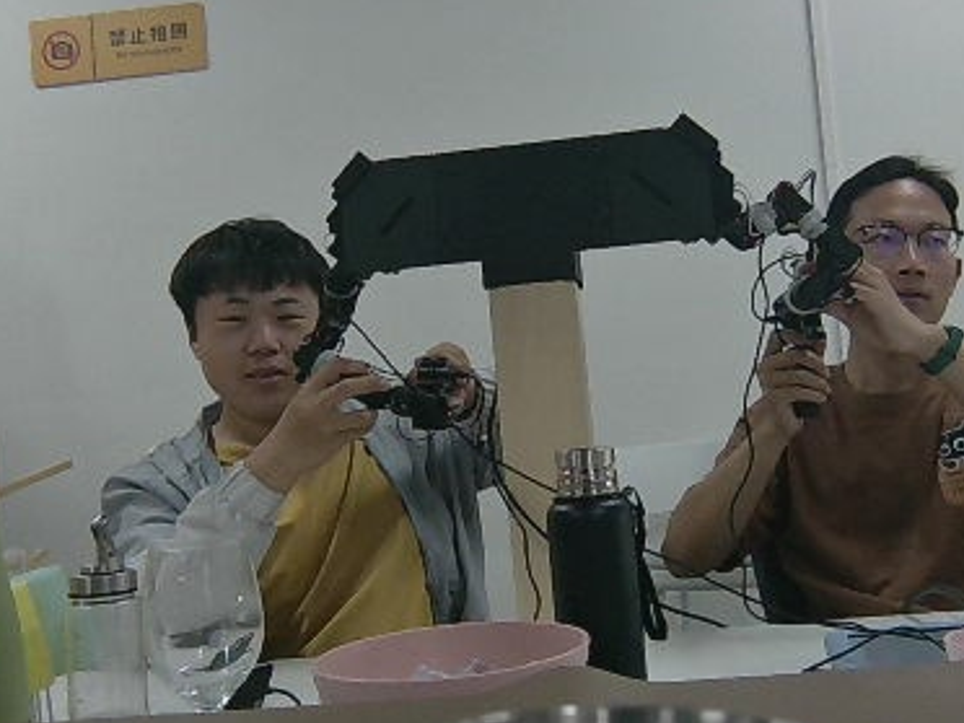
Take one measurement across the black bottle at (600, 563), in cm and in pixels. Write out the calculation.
Real span ≈ 6.8 cm
Edge pixels: (552, 567), (637, 561)
Span in pixels = √((637 - 552)² + (567 - 561)²) = 85 px
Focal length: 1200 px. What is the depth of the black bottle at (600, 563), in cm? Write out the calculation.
Depth = focal length × real span / span in pixels = 1200 × 6.8 / 85 = 96.0 cm
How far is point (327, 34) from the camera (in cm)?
267.6
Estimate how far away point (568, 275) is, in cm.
128.7
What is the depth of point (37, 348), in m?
2.724
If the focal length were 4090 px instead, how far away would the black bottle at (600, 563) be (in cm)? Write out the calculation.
Depth = focal length × real span / span in pixels = 4090 × 6.8 / 85 = 327.2 cm
